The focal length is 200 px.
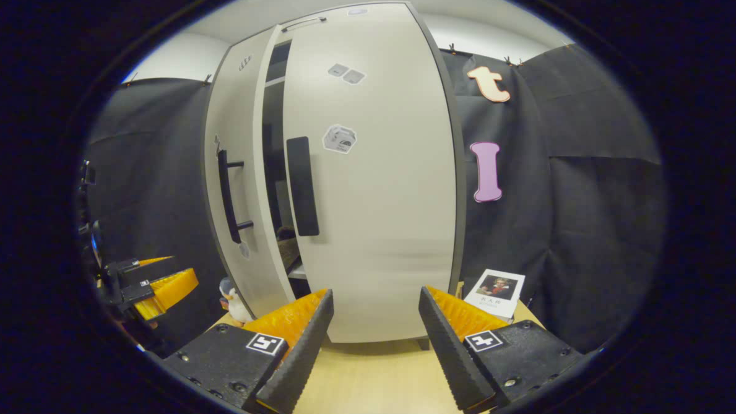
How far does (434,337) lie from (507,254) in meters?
0.896

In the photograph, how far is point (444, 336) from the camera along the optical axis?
79 mm

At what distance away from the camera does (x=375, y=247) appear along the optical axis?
11.32 inches

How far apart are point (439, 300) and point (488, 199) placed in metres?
0.741

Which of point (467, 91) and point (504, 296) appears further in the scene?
point (467, 91)

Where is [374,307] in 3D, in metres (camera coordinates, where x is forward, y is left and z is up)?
(0.316, -0.011, -0.206)

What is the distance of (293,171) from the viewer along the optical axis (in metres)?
0.256

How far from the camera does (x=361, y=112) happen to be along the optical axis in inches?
9.69

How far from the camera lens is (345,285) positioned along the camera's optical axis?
30.8cm

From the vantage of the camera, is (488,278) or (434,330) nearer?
(434,330)

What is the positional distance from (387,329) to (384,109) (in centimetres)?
44.3

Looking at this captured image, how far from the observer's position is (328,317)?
0.398ft

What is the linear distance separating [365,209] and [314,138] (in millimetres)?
137

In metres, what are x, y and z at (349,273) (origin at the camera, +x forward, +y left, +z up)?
(0.302, 0.030, -0.122)

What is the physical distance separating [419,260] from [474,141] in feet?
2.146

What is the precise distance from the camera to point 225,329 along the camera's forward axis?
59 mm

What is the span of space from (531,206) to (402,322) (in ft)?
2.611

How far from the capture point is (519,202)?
2.223 feet

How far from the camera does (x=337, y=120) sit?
25.3 centimetres

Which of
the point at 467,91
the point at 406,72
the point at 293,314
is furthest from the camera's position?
the point at 467,91

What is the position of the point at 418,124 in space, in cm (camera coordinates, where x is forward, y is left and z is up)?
(24.1, -6.8, 12.8)

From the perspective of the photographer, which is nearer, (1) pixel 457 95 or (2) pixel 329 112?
(2) pixel 329 112

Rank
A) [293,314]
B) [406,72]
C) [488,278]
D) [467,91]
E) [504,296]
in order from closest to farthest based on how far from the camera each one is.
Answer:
[293,314], [406,72], [504,296], [488,278], [467,91]
